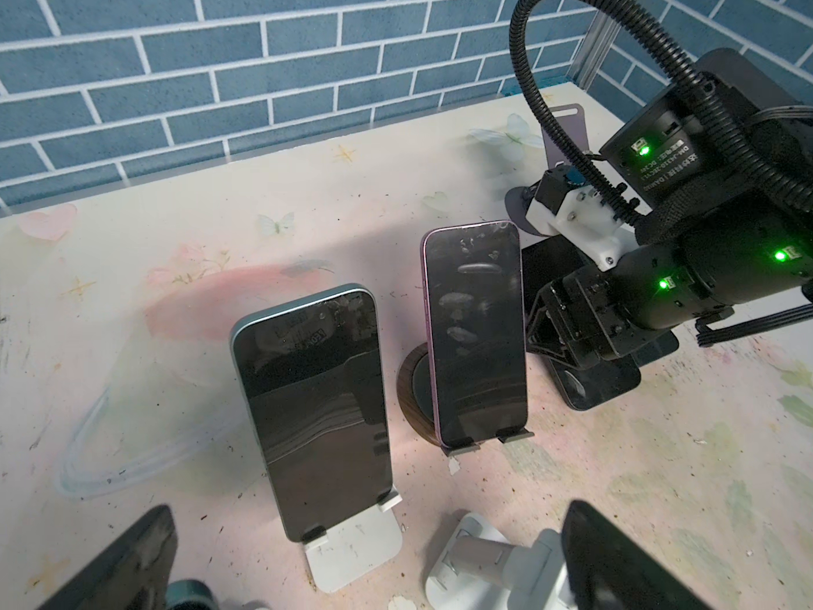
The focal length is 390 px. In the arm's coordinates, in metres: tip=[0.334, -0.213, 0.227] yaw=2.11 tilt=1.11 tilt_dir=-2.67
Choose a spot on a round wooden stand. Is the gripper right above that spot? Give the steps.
Round wooden stand: at (418, 389)
Spot straight below the gripper: (331, 564)
Error right in the image ~ 0.067 m
Error up in the image ~ 0.115 m
Image right, in the arm's axes = (cos(yaw), sin(yaw)) = (cos(2.11), sin(2.11)) = (-0.513, 0.858)
Image up, in the arm's axes = (-sin(yaw), cos(yaw)) = (-0.858, -0.513)
Move = error right * image right + error up * image up = 0.067 * (-0.513, 0.858) + 0.115 * (-0.858, -0.513) = (-0.133, -0.002) m
Goal = tip + move = (0.334, -0.213) + (-0.133, -0.002) = (0.201, -0.215) m
Length of the move = sqrt((-0.133)**2 + (-0.002)**2) = 0.133 m
Lined up (within 0.02 m)? 0.133 >= 0.02, so no
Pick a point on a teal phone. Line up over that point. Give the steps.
Teal phone: at (315, 413)
Spot straight below the gripper: (331, 564)
Error right in the image ~ -0.015 m
Error up in the image ~ 0.055 m
Image right, in the arm's axes = (cos(yaw), sin(yaw)) = (cos(2.11), sin(2.11)) = (-0.513, 0.858)
Image up, in the arm's axes = (-sin(yaw), cos(yaw)) = (-0.858, -0.513)
Move = error right * image right + error up * image up = -0.015 * (-0.513, 0.858) + 0.055 * (-0.858, -0.513) = (-0.039, -0.041) m
Goal = tip + move = (0.334, -0.213) + (-0.039, -0.041) = (0.295, -0.254) m
Length of the move = sqrt((-0.039)**2 + (-0.041)**2) = 0.057 m
Lined up before moving (within 0.02 m)? 0.057 >= 0.02, so no
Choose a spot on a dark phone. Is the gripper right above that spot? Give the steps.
Dark phone: at (602, 383)
Spot straight below the gripper: (331, 564)
Error right in the image ~ 0.243 m
Error up in the image ~ 0.129 m
Image right, in the arm's axes = (cos(yaw), sin(yaw)) = (cos(2.11), sin(2.11)) = (-0.513, 0.858)
Image up, in the arm's axes = (-sin(yaw), cos(yaw)) = (-0.858, -0.513)
Move = error right * image right + error up * image up = 0.243 * (-0.513, 0.858) + 0.129 * (-0.858, -0.513) = (-0.235, 0.142) m
Goal = tip + move = (0.334, -0.213) + (-0.235, 0.142) = (0.099, -0.071) m
Length of the move = sqrt((-0.235)**2 + 0.142**2) = 0.275 m
Lined up (within 0.02 m)? 0.275 >= 0.02, so no
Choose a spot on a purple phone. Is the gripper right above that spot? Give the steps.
Purple phone: at (478, 329)
Spot straight below the gripper: (331, 564)
Error right in the image ~ 0.091 m
Error up in the image ~ 0.121 m
Image right, in the arm's axes = (cos(yaw), sin(yaw)) = (cos(2.11), sin(2.11)) = (-0.513, 0.858)
Image up, in the arm's axes = (-sin(yaw), cos(yaw)) = (-0.858, -0.513)
Move = error right * image right + error up * image up = 0.091 * (-0.513, 0.858) + 0.121 * (-0.858, -0.513) = (-0.151, 0.016) m
Goal = tip + move = (0.334, -0.213) + (-0.151, 0.016) = (0.183, -0.197) m
Length of the move = sqrt((-0.151)**2 + 0.016**2) = 0.152 m
Lined up (within 0.02 m)? 0.152 >= 0.02, so no
